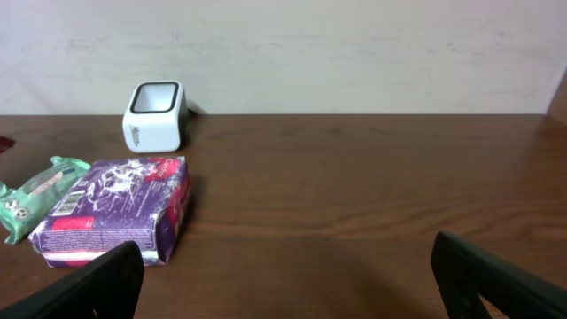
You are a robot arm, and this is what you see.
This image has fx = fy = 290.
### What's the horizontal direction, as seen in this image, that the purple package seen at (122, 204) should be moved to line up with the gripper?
Right.

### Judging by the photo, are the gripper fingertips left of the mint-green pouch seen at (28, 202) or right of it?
Right.

